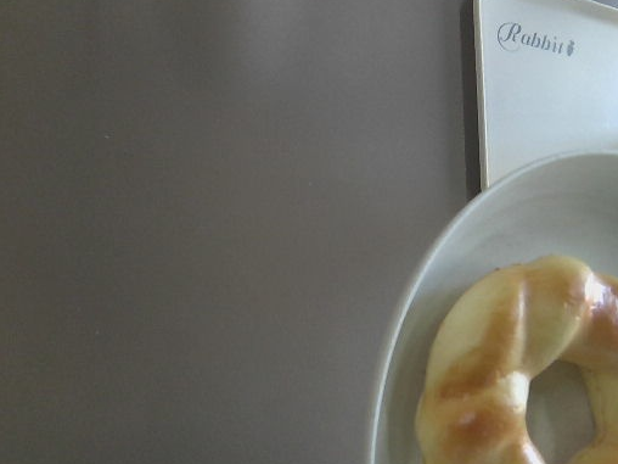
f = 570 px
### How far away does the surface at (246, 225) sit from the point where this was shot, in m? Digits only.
0.367

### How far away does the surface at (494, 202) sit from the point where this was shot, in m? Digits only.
0.192

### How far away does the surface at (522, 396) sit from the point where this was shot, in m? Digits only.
0.168

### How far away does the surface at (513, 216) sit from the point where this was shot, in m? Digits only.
0.200

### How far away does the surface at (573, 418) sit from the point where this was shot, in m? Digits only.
0.198

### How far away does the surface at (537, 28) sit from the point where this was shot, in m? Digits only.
0.491

